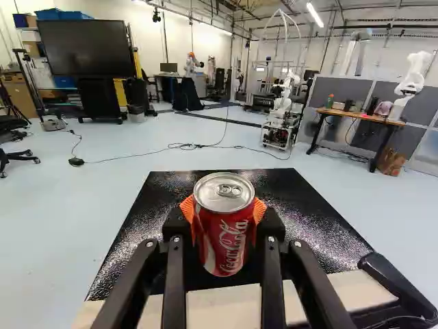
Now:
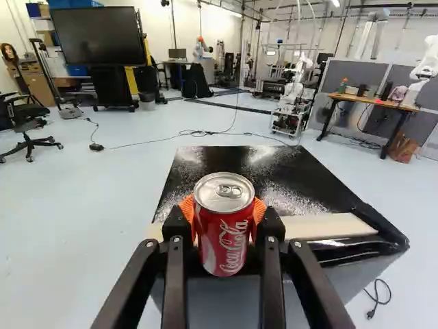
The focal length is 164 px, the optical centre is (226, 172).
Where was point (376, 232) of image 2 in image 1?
[397, 299]
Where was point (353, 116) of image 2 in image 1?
[341, 130]
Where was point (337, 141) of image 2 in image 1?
[326, 154]
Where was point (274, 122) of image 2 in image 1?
[265, 135]
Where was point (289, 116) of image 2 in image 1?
[278, 129]
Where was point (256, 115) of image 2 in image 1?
[246, 128]
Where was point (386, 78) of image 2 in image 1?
[371, 94]
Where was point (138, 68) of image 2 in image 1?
[127, 80]
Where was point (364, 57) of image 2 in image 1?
[348, 74]
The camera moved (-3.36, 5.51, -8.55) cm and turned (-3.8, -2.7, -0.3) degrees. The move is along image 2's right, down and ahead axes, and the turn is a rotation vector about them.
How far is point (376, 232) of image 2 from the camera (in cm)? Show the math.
Match in image 1: (397, 299)
Lens distortion: too large to triangulate
Estimated depth: about 31.1 cm
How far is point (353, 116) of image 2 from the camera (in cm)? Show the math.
Match in image 1: (341, 130)
Lens distortion: small
With the camera's turn undone = (341, 130) rotated by (3.8, 2.7, 0.3) degrees = (356, 117)
Shift in x = 356 - 353 = 3 px, too small to triangulate
Estimated depth: about 293.1 cm
